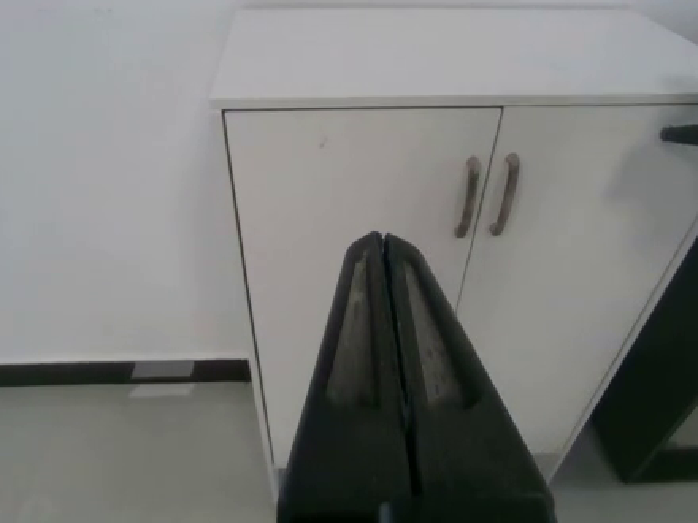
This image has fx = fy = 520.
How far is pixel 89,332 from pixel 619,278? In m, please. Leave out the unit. 0.988
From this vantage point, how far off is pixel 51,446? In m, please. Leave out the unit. 1.054
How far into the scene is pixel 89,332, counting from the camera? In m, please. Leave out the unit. 1.070
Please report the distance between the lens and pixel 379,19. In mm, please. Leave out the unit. 673
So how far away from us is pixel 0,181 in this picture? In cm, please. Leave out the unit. 81.8
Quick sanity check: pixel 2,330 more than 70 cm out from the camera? yes
